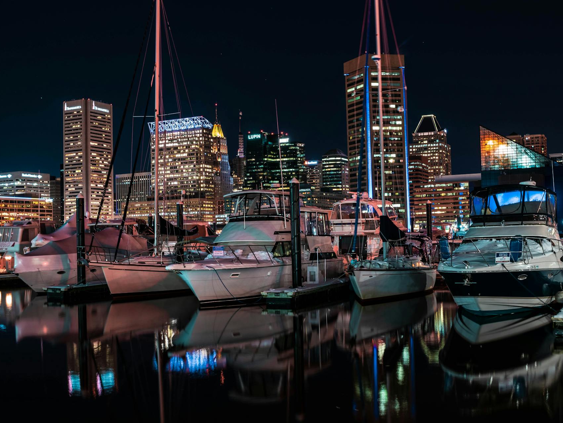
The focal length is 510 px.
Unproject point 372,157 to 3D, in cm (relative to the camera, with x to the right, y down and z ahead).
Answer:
(480, -285, 2684)

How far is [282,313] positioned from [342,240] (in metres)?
11.9

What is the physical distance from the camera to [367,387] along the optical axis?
9682 millimetres

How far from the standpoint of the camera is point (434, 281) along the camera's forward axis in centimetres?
2422

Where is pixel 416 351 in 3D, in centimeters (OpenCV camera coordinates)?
(337, 348, 1262)

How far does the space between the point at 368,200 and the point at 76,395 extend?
2329 centimetres

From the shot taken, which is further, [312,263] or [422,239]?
[422,239]

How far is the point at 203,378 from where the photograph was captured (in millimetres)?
10592

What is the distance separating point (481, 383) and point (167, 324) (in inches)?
414

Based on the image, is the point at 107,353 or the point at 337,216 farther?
the point at 337,216

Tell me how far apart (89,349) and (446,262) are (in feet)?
37.2

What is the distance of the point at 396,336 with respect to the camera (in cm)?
1440

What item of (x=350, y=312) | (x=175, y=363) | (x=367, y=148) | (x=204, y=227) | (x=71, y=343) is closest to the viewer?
(x=175, y=363)

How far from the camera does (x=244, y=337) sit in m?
14.4

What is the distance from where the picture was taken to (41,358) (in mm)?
12863

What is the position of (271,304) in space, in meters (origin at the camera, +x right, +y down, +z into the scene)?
(-0.39, 3.57, 19.55)

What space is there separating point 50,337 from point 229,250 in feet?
26.6

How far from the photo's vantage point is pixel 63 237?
30.0 metres

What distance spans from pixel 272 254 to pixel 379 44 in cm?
1394

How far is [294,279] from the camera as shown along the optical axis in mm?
20684

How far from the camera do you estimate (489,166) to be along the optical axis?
2521 inches

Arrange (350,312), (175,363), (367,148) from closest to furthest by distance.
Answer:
(175,363)
(350,312)
(367,148)

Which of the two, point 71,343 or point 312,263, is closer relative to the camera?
point 71,343
